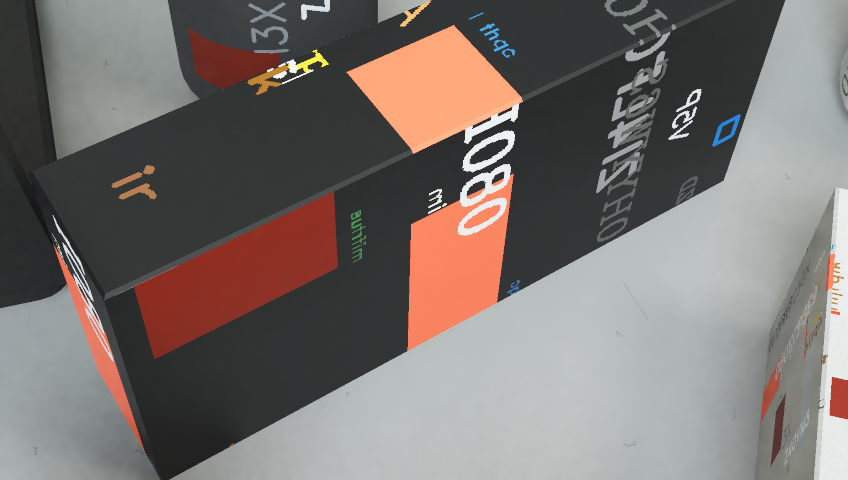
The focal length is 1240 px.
**depth of the spot at (321, 55)
In cm, please.**
Somewhere near 28 cm.

**What depth would a depth sensor at the camera report for the spot at (490, 107), in cm?**
28 cm from the camera.

**the spot at (483, 260) vs the spot at (383, 141), which is further away**
It would be the spot at (483, 260).

**distance from camera to the spot at (141, 331), in cm?**
Roughly 26 cm from the viewpoint.

**Compute the depth of the spot at (443, 258) in camera coordinates. In cm, please.**
Maybe 31 cm.

**Find the distance between the spot at (610, 12) and the camera. In cm, please.**
It's 29 cm away.

